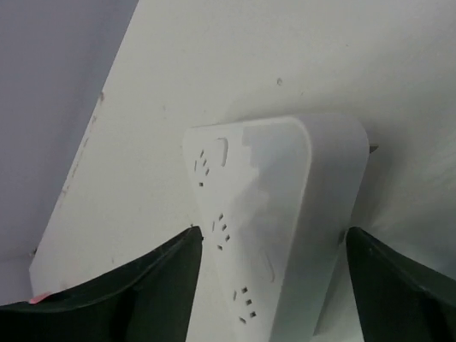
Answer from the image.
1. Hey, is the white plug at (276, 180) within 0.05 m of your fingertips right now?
yes
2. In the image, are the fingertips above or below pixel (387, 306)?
above
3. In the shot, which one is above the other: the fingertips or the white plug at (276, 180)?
the white plug at (276, 180)
